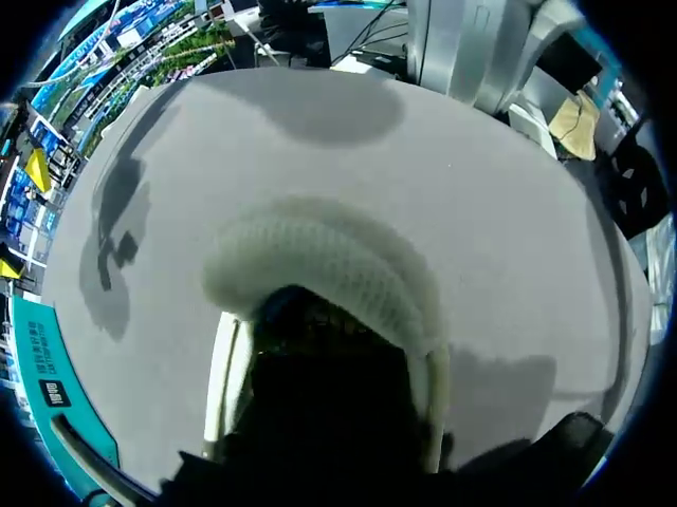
Point column 388, row 101 — depth?
(a) 28.1 cm
(b) 19.1 cm
-> b
What's the depth to point column 170, row 97?
(a) 27.9 cm
(b) 14.0 cm
-> a
What distance is point column 306, row 170 from the camera at?
(a) 17.3 cm
(b) 37.2 cm
-> a
If you measured straight from point column 170, row 97 to point column 490, row 261 with a ruler, what would you get?
(a) 27.2 cm
(b) 56.6 cm
-> b
31 cm — is point column 349, row 101 closer than that to the camera?
(a) Yes
(b) No
-> a
What's the range from the camera to point column 246, row 153?
(a) 18.8 cm
(b) 8.8 cm
-> a
Verify: point column 271, row 87 has smaller depth from the camera than point column 490, row 261.
(a) No
(b) Yes
-> a
